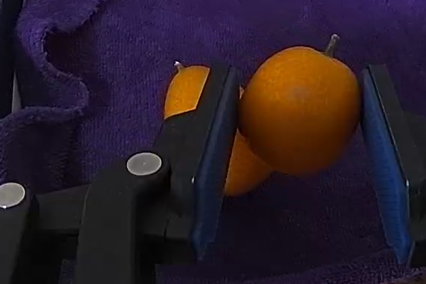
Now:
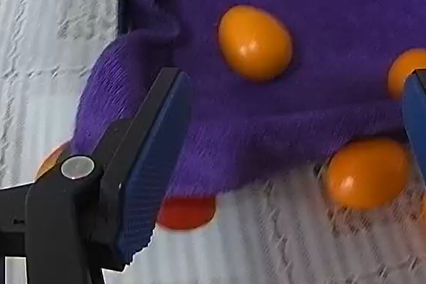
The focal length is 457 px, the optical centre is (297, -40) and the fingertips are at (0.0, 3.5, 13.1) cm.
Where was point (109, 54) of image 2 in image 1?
out of view
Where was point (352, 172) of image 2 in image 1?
out of view
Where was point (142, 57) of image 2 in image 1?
[25, 152]
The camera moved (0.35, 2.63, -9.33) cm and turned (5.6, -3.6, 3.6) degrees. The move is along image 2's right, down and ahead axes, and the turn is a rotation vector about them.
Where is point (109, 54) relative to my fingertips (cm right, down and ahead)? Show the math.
Same point in image 1: out of view, so can't triangulate
Estimated depth ≈ 17.7 cm
Right of the camera ≈ -7.8 cm
Down from the camera ≈ 3.9 cm
From the fingertips = (right, down, depth) - fingertips = (-7.8, 3.9, 17.7) - (0.0, 3.5, 13.1) = (-7.8, 0.4, 4.6) cm
Would closing now pinch that exact spot? no
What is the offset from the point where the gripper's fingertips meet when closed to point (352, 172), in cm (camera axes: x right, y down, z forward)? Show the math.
Same point in image 1: out of view, so can't triangulate
Estimated depth ≈ 17.3 cm
Right of the camera ≈ 2.3 cm
Down from the camera ≈ 8.7 cm
From the fingertips = (right, down, depth) - fingertips = (2.3, 8.7, 17.3) - (0.0, 3.5, 13.1) = (2.3, 5.2, 4.2) cm
Would closing now pinch that exact spot? no
